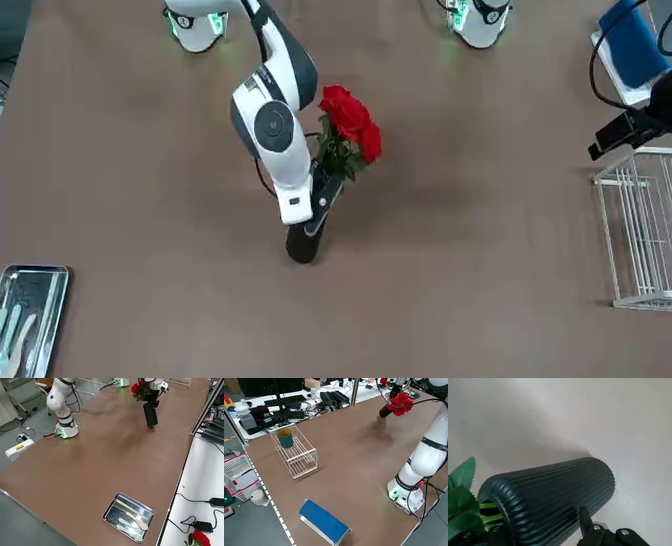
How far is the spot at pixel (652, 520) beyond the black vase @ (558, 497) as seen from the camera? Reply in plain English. The depth gap between the black vase @ (558, 497) and the farther spot at pixel (652, 520) is 18.6 cm.
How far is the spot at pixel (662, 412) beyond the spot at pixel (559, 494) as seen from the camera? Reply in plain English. The depth gap between the spot at pixel (559, 494) and the farther spot at pixel (662, 412) is 16.2 cm.
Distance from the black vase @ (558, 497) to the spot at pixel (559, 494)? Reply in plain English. The straight-line distance between the spot at pixel (559, 494) and the black vase @ (558, 497) is 0.3 cm.
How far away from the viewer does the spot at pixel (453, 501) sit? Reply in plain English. Judging by eye, the spot at pixel (453, 501) is 12.0 cm from the camera.
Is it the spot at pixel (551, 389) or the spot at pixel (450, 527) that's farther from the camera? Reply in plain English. Comparing how far the spot at pixel (551, 389) and the spot at pixel (450, 527) are from the camera, the farther is the spot at pixel (551, 389).
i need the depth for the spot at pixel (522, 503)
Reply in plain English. Relative to the camera, the spot at pixel (522, 503) sits at a depth of 10.7 cm.
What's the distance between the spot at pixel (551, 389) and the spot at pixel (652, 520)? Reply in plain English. The spot at pixel (551, 389) and the spot at pixel (652, 520) sit about 35.6 cm from each other.
